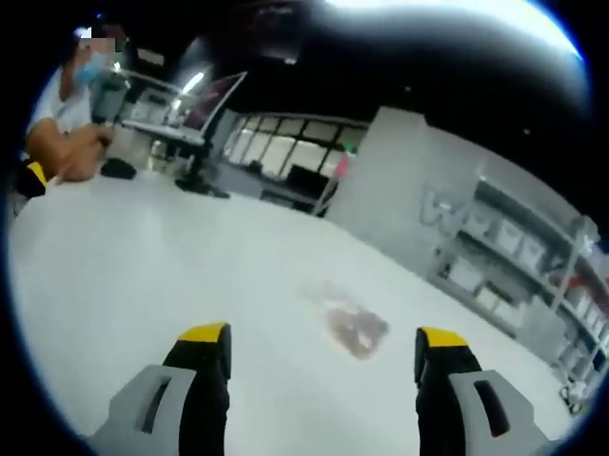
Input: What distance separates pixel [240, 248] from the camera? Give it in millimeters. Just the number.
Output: 308
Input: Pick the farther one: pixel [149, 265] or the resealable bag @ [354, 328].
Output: resealable bag @ [354, 328]
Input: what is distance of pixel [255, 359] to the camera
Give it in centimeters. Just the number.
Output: 13.2
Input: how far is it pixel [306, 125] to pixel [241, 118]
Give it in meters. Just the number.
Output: 2.597
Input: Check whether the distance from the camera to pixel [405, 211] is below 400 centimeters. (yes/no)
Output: yes
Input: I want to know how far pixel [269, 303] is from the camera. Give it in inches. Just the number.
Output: 8.4
